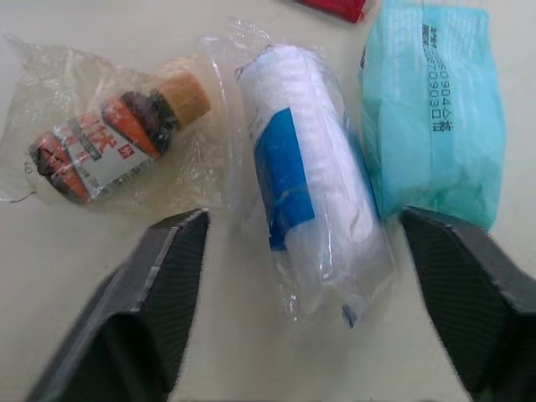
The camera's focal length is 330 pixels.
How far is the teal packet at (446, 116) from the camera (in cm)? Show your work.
Actual span ≈ 4.8 cm
Endpoints: (363, 116), (503, 116)
Apparent span = 503 - 363 = 140 px
Depth = focal length × actual span / apparent span = 330 × 4.8 / 140 = 11.3 cm
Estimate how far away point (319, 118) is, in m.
0.107
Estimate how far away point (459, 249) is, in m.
0.070
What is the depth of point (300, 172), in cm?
10.0
